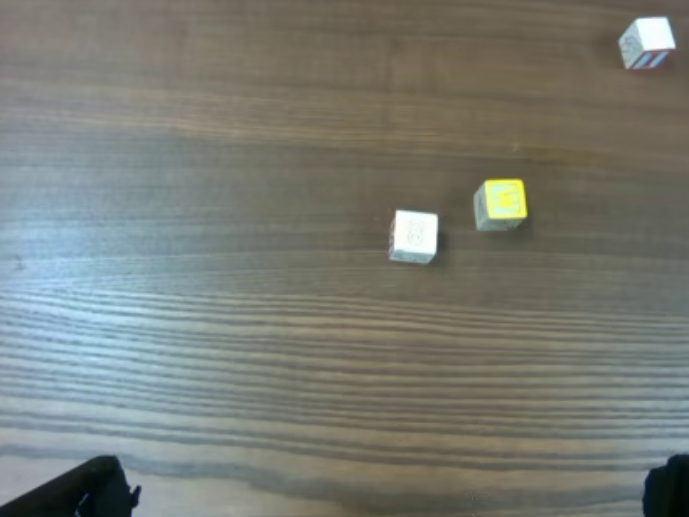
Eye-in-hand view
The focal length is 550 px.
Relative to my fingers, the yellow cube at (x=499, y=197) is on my right.
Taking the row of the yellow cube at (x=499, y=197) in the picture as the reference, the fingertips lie below it.
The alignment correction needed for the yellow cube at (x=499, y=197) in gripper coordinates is 2.9 in to the right and 1.6 in down.
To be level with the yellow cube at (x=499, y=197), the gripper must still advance 12.6 in.
